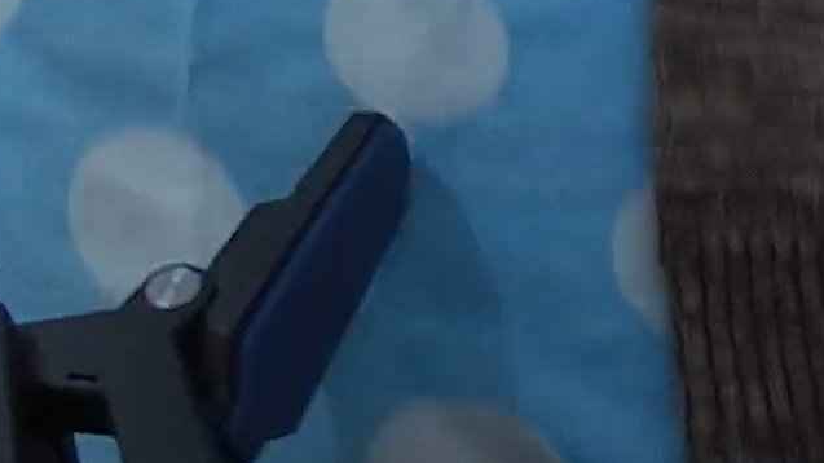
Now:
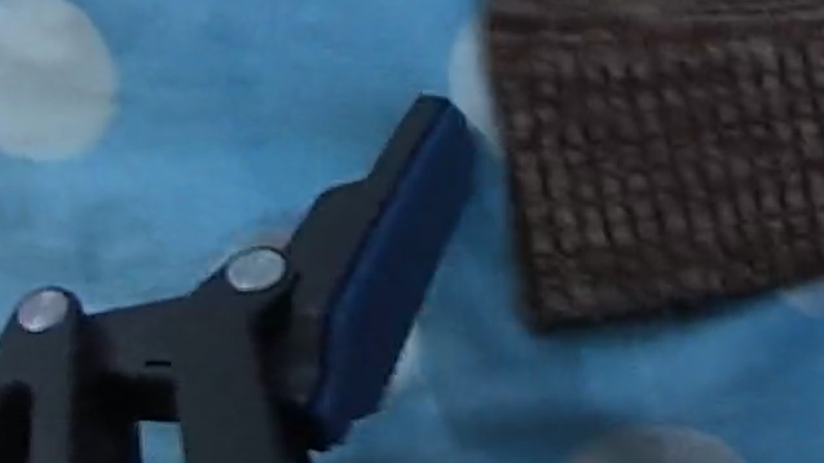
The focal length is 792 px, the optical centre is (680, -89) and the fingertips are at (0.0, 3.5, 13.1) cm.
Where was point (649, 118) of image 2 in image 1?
[810, 295]
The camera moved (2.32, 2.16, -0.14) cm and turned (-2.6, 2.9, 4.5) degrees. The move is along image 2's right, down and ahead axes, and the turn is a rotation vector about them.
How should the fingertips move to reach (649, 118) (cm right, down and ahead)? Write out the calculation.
Same point in image 1: (810, 295)
Lens distortion: too large to triangulate
Depth by eye ≈ 11.6 cm
Right of the camera = (x - centre x) * depth / focal length = (649 - 680) * 11.6 / 792 = -0.5 cm
Down from the camera = (y - centre y) * depth / focal length = (118 - (-89)) * 11.6 / 792 = 3.0 cm
From the fingertips = (right, down, depth) - fingertips = (-0.5, 3.0, 11.6) - (0.0, 3.5, 13.1) = (-0.5, -0.5, -1.5) cm
Is that point where the fingertips would close? yes
